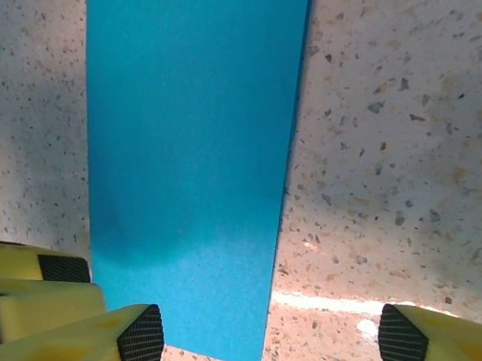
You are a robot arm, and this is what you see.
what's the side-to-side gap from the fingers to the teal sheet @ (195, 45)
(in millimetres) left: 28
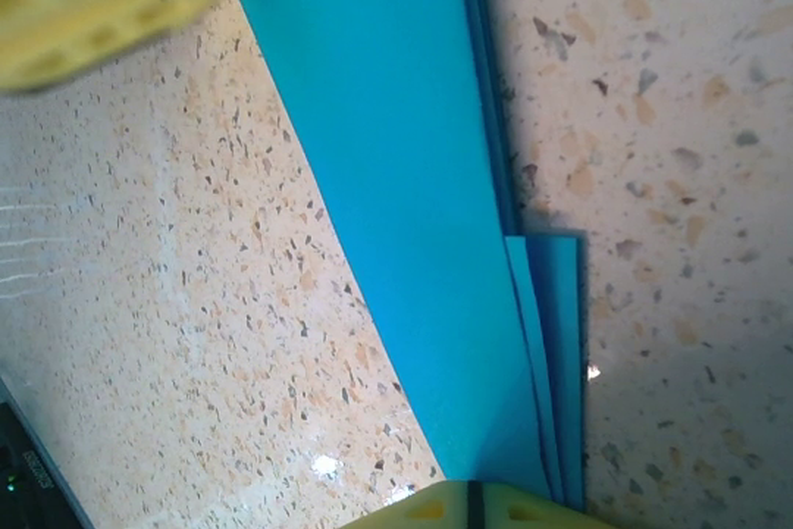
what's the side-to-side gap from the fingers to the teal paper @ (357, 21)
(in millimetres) left: 19
